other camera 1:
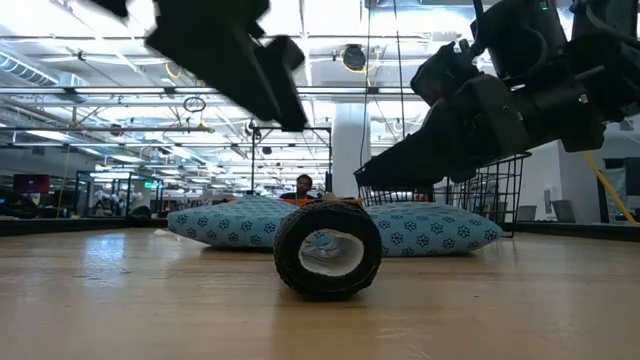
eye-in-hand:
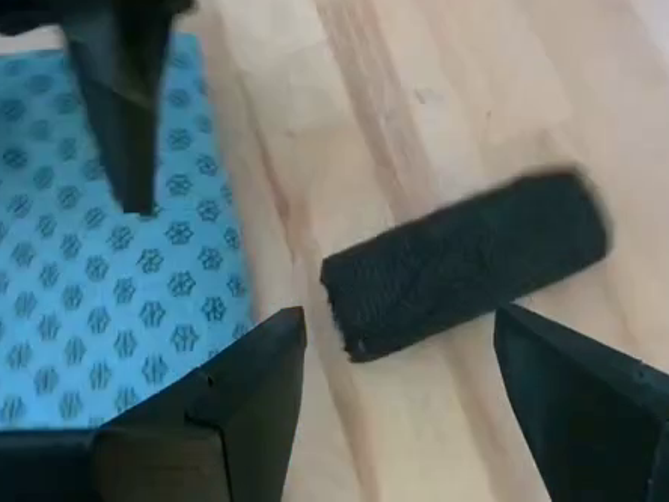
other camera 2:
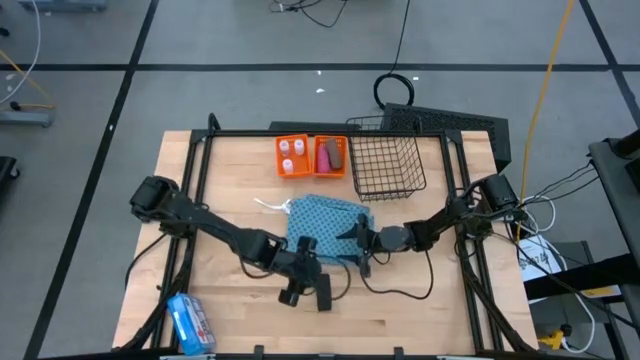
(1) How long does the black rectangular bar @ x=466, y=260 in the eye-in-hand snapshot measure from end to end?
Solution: 115 mm
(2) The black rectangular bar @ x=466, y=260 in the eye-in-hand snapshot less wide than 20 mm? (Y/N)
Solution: N
